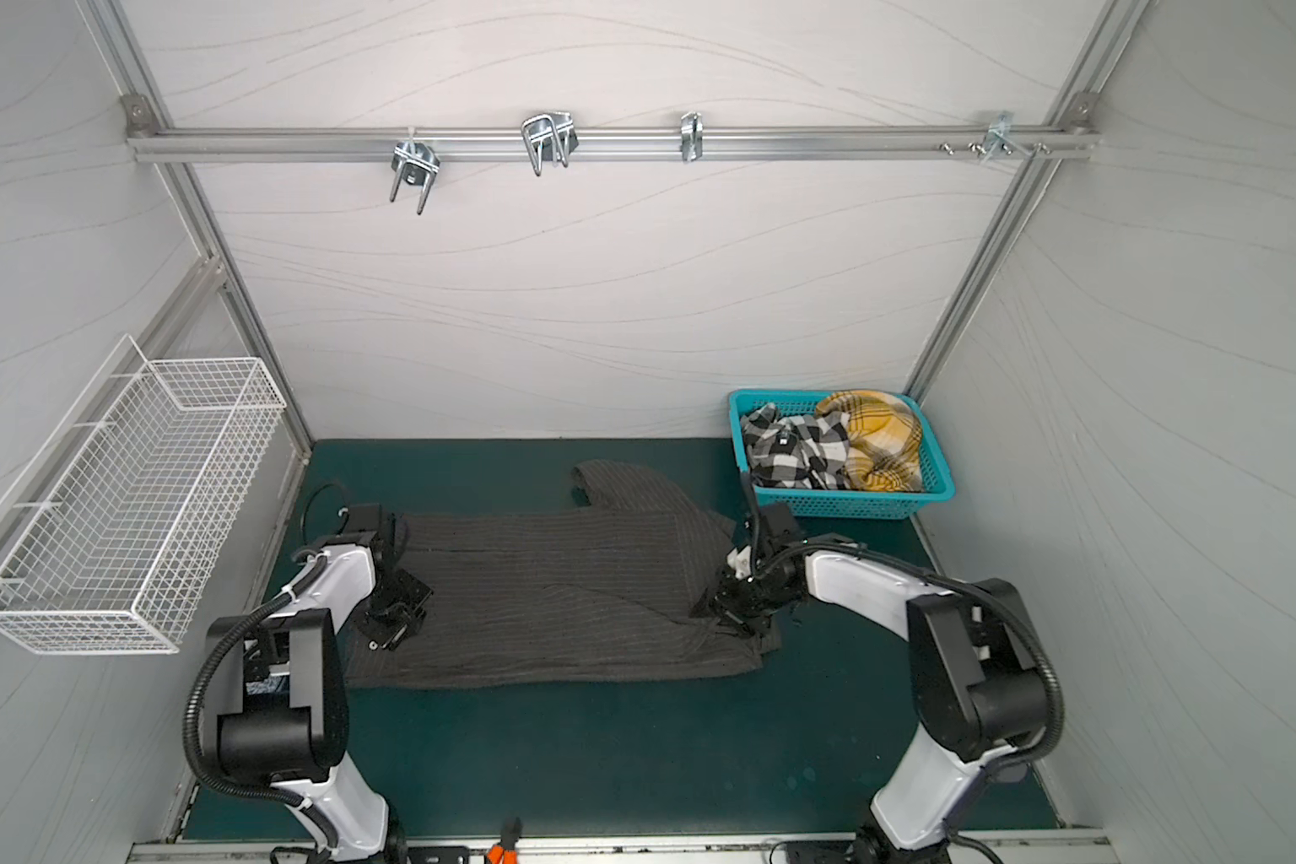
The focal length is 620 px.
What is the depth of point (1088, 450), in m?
0.81
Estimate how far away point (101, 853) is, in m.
0.72
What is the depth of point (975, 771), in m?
0.55
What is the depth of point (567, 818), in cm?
79.8
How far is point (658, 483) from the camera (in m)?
1.14
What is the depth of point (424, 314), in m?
1.06
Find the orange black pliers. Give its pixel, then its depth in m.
(504, 851), 0.759 m
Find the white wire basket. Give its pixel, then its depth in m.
(129, 508), 0.720 m
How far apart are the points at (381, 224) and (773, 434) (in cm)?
74.5
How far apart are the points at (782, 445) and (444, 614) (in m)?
0.66
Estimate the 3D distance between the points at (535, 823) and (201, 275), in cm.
91.5
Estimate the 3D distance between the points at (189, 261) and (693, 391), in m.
0.86
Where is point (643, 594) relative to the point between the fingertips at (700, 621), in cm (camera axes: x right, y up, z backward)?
-8.2, 3.2, -6.1
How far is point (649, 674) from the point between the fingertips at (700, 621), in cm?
11.6
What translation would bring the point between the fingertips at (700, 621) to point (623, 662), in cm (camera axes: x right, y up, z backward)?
-12.2, -5.6, 2.9
